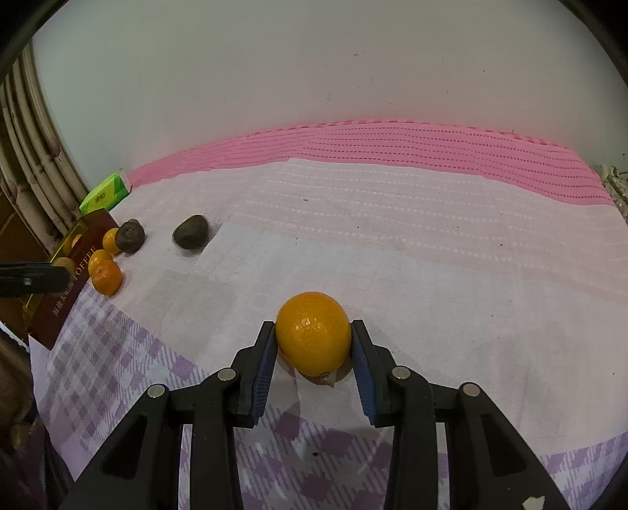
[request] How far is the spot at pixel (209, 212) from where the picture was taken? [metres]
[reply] It's roughly 0.247 m from the lens.
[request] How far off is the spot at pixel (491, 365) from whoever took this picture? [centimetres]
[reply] About 9.0 cm from the camera.
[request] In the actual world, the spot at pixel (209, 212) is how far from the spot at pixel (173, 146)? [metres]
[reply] I'd say 0.445 m.
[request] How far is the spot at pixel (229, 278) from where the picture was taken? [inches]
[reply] Around 6.7 in.
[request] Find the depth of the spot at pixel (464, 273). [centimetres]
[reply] Estimated at 13.0 cm.
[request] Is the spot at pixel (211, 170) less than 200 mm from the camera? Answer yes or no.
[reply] No
